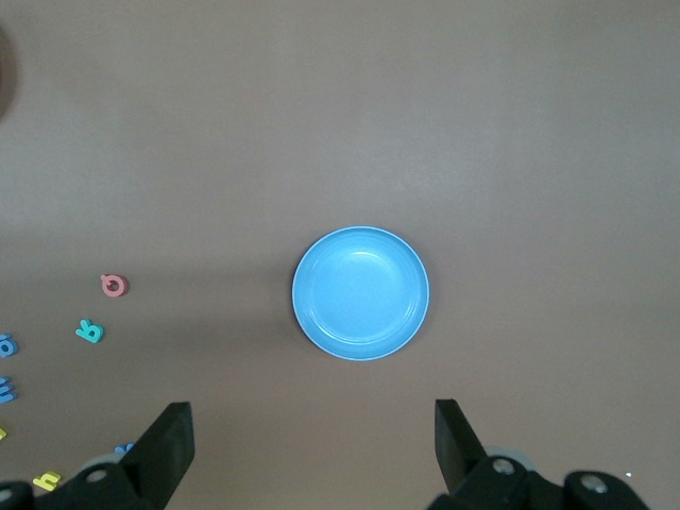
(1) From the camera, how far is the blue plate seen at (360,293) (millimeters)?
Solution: 614 millimeters
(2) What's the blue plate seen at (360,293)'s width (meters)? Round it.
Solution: 0.20 meters
